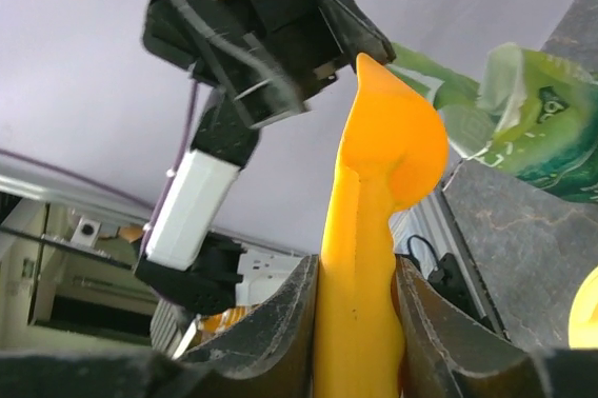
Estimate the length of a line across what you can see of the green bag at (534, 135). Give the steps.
Physical size ≈ 11.5 cm
Edges: (517, 177), (566, 60)
Size in the image = √((566 − 517)² + (177 − 60)²) = 127 px
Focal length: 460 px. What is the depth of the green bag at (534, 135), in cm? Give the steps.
Distance = focal length × physical size / size in the image = 460 × 11.5 / 127 = 41.7 cm
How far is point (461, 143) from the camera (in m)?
0.40
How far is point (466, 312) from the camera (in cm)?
66.7
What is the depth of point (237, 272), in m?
0.59
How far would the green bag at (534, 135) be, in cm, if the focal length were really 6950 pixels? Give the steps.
Distance = focal length × physical size / size in the image = 6950 × 11.5 / 127 = 629.3 cm
